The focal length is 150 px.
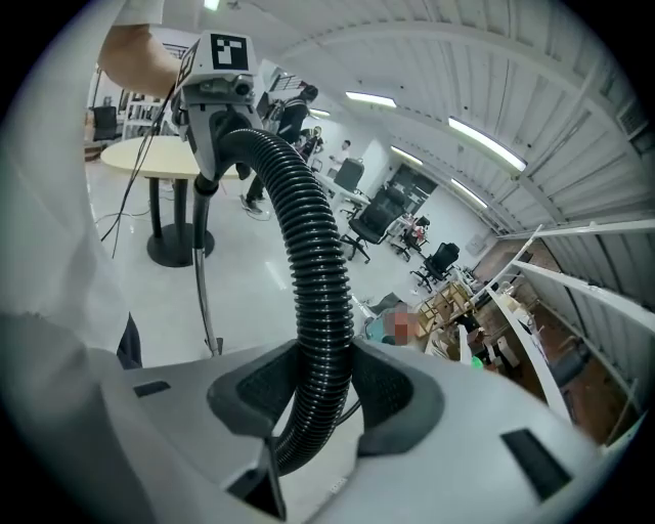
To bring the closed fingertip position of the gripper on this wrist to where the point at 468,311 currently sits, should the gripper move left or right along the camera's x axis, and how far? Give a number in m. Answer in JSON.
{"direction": "right", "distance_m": 1.540}

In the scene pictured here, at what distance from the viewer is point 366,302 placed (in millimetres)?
1693

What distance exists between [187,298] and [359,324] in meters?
1.397

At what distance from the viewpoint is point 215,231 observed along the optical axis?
1303 mm

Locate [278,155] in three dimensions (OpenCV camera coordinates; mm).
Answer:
(-34, -77, 93)

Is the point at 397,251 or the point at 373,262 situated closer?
the point at 373,262

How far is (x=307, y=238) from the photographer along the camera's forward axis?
10.2cm

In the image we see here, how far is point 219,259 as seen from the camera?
3.705 ft

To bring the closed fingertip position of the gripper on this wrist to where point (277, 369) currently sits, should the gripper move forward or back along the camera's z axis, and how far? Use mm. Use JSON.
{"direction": "back", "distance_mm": 24}

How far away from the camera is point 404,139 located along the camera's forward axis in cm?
384.2

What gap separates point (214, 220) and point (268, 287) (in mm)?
983

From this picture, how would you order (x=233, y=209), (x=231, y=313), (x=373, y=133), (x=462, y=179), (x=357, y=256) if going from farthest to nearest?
(x=373, y=133) → (x=462, y=179) → (x=357, y=256) → (x=233, y=209) → (x=231, y=313)

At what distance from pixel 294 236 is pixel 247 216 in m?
1.972

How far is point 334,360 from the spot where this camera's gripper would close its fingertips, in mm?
20

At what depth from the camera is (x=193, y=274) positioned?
3.059ft

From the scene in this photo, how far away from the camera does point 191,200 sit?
140.4cm

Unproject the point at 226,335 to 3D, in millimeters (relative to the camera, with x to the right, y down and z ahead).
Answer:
(-604, 427, 796)

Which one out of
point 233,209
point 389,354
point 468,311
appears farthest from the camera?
point 233,209

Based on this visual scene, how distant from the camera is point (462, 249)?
4407 mm

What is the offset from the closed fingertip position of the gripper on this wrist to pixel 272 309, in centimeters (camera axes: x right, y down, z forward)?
(-39.0, 27.9, 98.0)

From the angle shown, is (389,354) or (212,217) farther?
(212,217)

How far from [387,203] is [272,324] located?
226.9cm

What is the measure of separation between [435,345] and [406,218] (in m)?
4.005

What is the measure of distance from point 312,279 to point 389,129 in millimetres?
5945

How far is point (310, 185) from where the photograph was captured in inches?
4.17

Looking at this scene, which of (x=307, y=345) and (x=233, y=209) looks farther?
(x=233, y=209)

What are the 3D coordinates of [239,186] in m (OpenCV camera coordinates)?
(-1.420, -1.276, 2.197)
